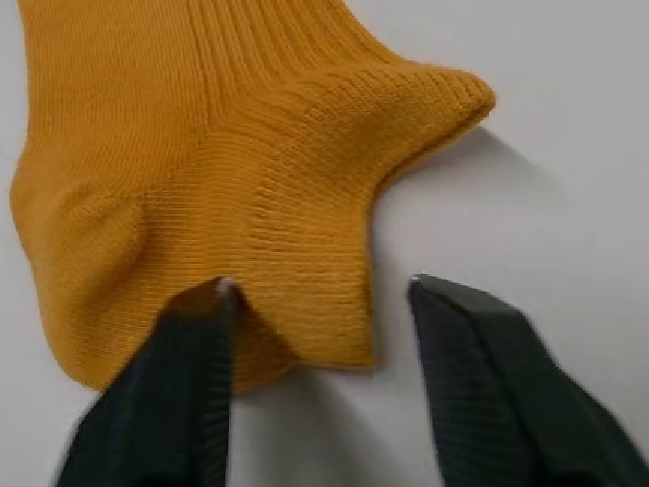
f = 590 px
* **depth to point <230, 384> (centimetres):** 8.3
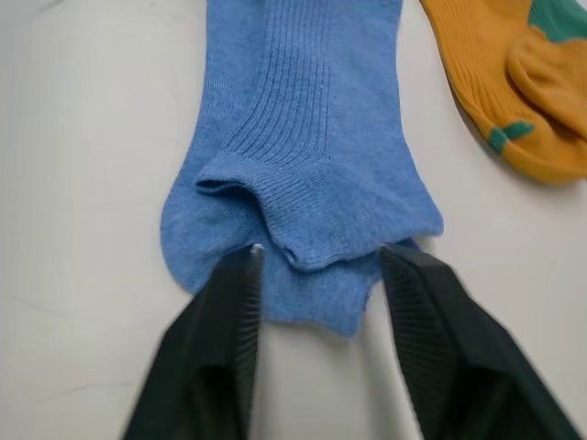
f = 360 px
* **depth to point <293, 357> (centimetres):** 11.5
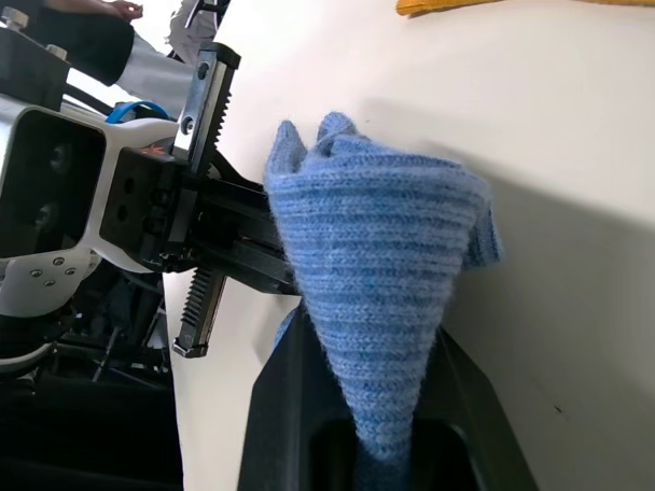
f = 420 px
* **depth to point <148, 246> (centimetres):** 14.4
